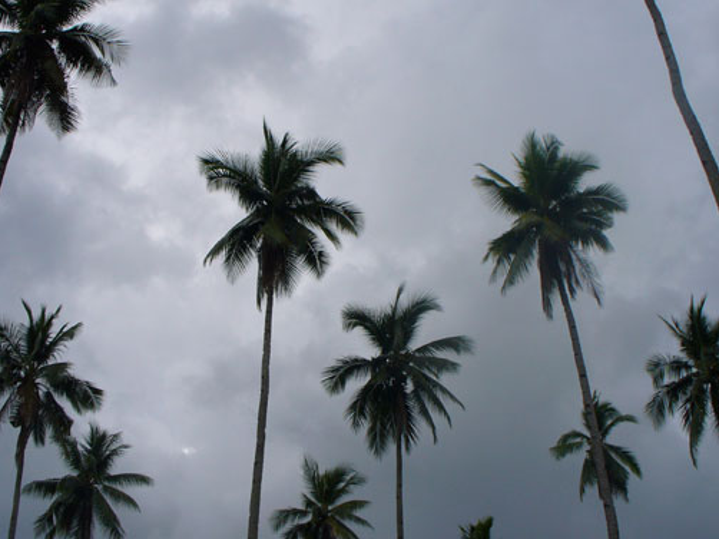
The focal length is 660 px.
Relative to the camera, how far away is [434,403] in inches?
1329

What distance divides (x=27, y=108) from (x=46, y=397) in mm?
15992

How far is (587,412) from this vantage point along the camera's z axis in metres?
26.2

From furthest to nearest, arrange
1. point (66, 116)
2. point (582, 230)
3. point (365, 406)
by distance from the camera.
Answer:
point (365, 406), point (582, 230), point (66, 116)

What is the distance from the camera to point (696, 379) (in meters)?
32.2

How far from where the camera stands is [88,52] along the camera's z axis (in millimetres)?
21413

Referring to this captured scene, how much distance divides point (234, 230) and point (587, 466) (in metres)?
23.1

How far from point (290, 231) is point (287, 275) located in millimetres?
1738

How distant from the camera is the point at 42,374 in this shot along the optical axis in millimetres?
31053

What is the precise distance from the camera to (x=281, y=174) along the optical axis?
82.9ft

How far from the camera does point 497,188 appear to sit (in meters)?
30.0

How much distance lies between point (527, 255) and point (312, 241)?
962cm

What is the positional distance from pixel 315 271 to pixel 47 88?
11.6 metres

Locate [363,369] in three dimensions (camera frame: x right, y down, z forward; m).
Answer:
(0.18, 5.19, 34.83)

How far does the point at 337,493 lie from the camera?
133 feet

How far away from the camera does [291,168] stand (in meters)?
25.4

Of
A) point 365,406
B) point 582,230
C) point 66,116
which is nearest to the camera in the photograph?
point 66,116

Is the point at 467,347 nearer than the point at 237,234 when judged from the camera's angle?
No

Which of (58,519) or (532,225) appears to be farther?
(58,519)

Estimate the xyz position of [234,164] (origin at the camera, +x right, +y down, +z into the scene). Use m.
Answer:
(-4.80, -4.03, 25.09)

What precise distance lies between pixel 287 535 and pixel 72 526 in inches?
501

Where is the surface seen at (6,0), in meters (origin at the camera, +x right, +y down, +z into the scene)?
(-11.45, -8.71, 20.98)

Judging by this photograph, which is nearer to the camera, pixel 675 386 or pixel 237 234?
pixel 237 234
